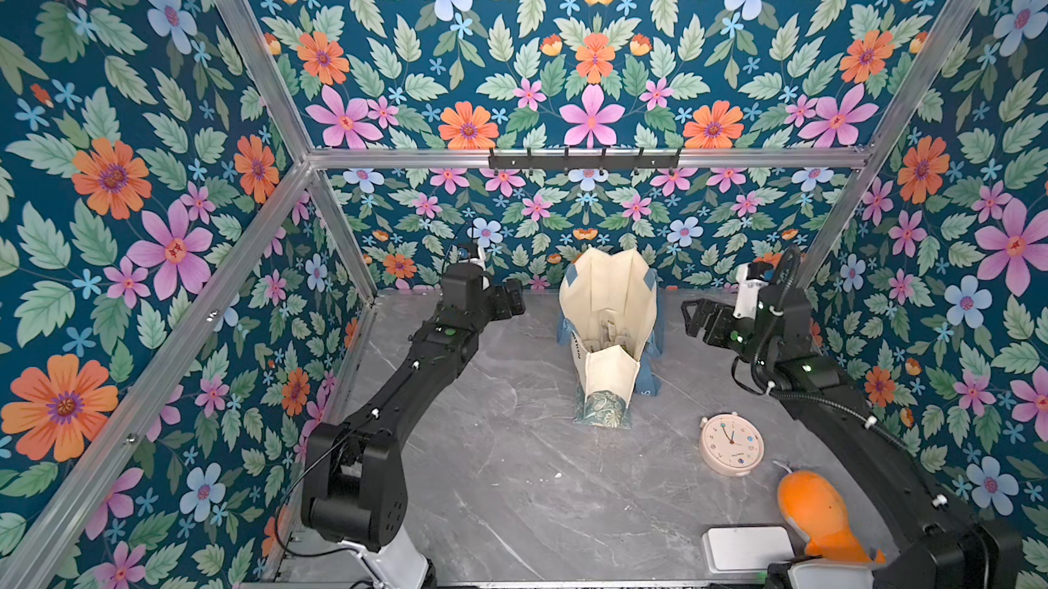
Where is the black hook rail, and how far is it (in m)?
(552, 162), 0.939 m
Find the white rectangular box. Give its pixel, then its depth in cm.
(728, 549), 78.5 cm
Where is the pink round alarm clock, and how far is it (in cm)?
(732, 443), 92.5 cm
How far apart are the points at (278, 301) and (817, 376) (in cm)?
96.3
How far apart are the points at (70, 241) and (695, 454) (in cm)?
102.0
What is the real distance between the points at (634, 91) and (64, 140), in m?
0.829
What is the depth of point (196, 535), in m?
0.701
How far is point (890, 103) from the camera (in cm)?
87.3
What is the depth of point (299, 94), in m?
0.864
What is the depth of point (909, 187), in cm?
86.7
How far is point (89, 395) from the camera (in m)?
0.540
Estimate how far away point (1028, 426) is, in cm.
66.0
